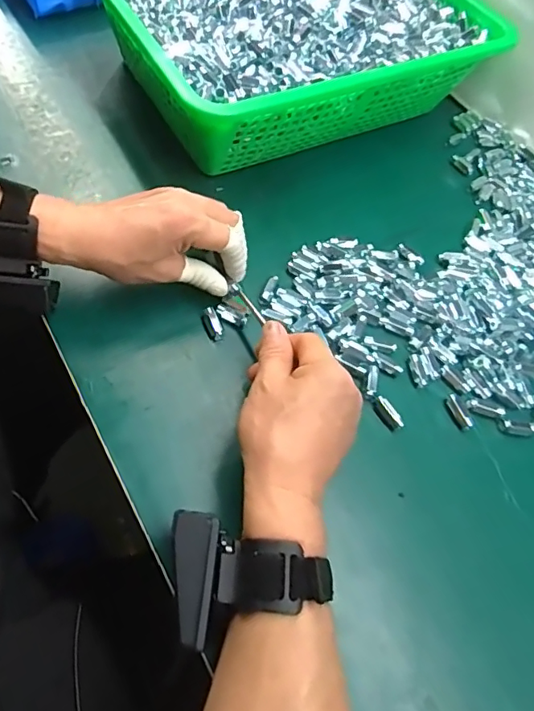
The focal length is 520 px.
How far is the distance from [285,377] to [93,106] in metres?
0.399

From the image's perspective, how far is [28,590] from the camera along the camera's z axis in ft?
1.613

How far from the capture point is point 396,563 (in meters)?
0.382

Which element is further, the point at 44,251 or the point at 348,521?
the point at 348,521

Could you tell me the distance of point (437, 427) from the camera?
0.440 metres

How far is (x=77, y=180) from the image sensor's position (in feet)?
1.580

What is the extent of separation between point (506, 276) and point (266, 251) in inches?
8.88

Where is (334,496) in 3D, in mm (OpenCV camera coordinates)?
(47, 101, 400)

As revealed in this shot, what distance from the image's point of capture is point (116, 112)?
53.4 cm

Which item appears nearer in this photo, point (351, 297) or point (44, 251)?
point (44, 251)

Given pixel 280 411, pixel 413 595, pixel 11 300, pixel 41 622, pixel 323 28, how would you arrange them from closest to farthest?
pixel 280 411
pixel 413 595
pixel 41 622
pixel 323 28
pixel 11 300

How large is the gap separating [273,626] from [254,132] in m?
0.386

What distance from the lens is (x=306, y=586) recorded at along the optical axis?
0.297m

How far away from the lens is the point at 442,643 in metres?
0.368

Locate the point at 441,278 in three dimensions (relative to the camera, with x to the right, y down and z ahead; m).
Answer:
(0.161, -0.075, 0.498)

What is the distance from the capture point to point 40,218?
1.140 feet

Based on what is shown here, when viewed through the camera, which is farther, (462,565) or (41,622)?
(41,622)

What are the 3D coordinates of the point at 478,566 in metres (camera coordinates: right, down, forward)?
(0.144, 0.144, 0.396)

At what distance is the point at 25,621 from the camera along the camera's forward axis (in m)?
0.459

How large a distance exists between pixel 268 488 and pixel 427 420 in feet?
0.593

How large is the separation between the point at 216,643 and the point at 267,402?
140 millimetres

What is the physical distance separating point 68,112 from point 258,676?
1.739 ft

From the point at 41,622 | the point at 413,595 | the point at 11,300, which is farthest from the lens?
the point at 11,300
